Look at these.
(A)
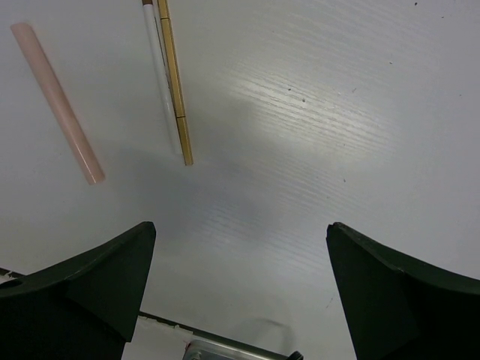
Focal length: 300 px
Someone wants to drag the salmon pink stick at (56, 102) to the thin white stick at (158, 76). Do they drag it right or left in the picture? right
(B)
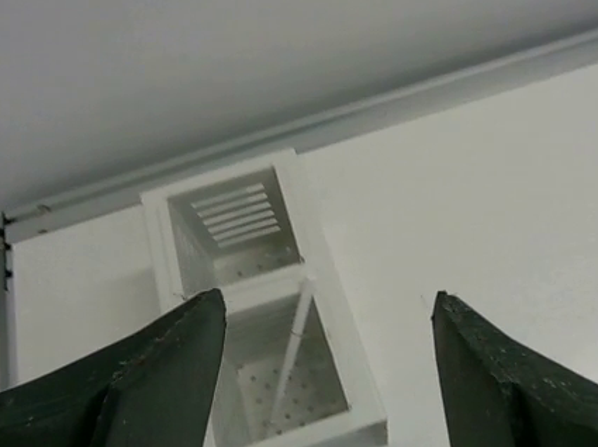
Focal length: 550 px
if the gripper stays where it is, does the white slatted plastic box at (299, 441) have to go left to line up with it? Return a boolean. false
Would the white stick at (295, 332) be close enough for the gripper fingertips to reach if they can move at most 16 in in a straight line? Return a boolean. true
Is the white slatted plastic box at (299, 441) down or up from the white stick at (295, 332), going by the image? down
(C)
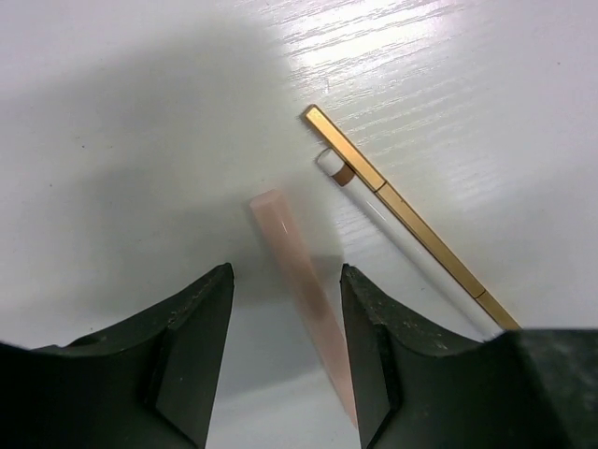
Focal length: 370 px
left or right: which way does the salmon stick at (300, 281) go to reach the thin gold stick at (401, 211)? right
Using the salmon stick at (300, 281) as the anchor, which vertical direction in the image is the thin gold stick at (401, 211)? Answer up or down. up
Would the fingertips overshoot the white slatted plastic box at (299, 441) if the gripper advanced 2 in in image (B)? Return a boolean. true
